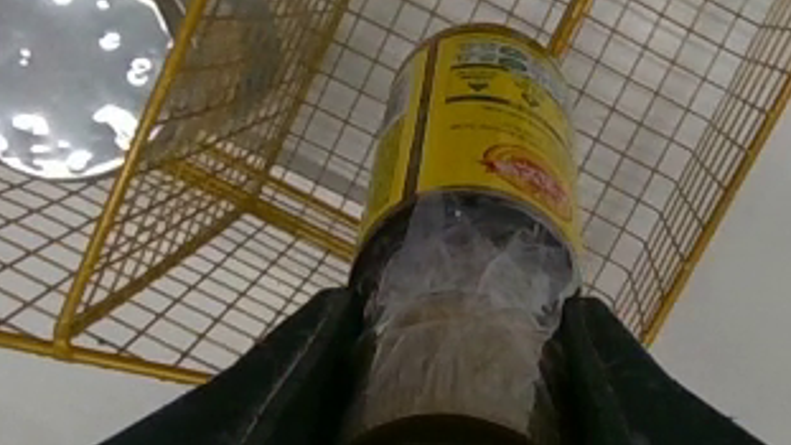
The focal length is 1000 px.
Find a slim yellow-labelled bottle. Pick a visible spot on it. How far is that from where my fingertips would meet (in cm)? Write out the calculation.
Where the fingertips would meet: at (463, 310), depth ≈ 14.9 cm
Slim yellow-labelled bottle: at (471, 143), depth ≈ 16.4 cm
Ahead = object depth − fingertip depth = 16.4 − 14.9 = 1.5 cm
Right of the fingertips ≈ 0.1 cm
Down from the fingertips ≈ -2.6 cm
Straight-line distance = √(ahead² + right² + down²) = √(1.5² + 0.1² + (-2.6)²) = 3.0 cm
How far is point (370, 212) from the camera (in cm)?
16.0
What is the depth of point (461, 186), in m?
0.152
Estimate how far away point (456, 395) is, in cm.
10.9
